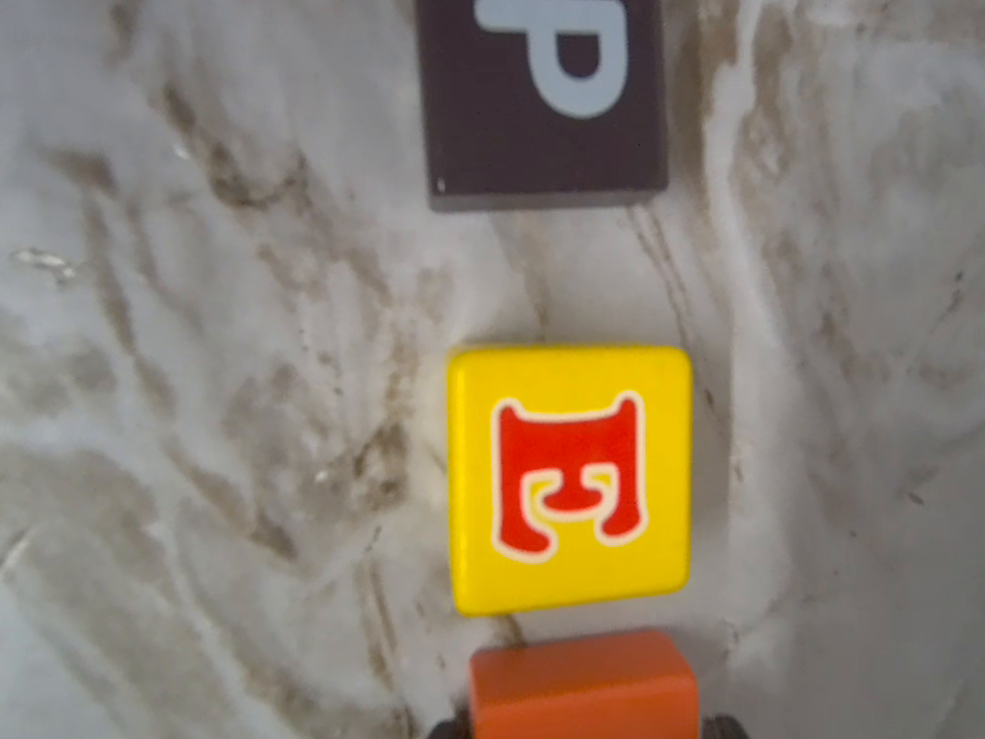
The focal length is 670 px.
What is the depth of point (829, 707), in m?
0.113
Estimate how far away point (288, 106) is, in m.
0.085
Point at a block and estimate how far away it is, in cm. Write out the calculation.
Pixel: (573, 448)
Opposite edges: (568, 347), (573, 604)
Span in the image = sqrt((573 - 568)^2 + (604 - 347)^2) = 257 px
True span ≈ 2.9 cm
Distance from the camera = focal length * true span / span in the image = 670 * 2.9 / 257 = 7.6 cm
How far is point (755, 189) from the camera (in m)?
0.102
